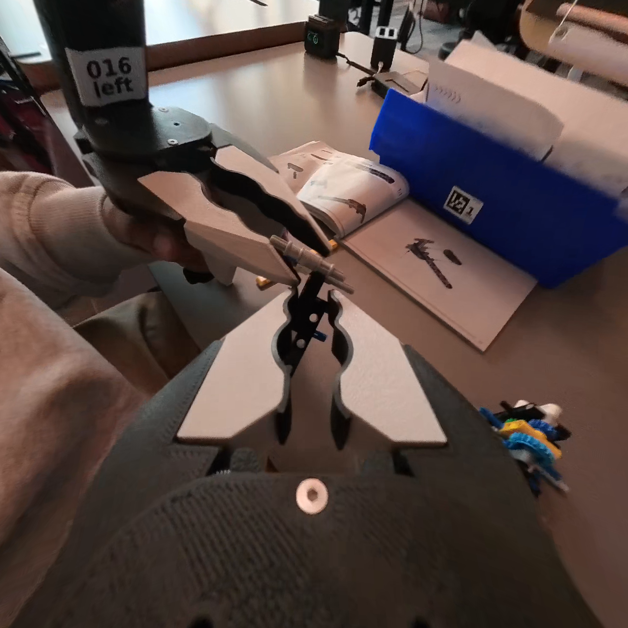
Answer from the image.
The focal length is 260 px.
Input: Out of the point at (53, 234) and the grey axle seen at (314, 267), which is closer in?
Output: The grey axle seen at (314, 267)
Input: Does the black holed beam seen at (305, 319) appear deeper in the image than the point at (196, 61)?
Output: No
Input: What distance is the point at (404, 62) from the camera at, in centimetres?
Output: 61.8 cm
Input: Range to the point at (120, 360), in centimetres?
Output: 25.1 cm
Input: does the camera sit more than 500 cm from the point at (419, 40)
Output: No
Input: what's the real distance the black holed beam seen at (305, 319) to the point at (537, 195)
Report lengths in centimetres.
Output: 26.3 cm
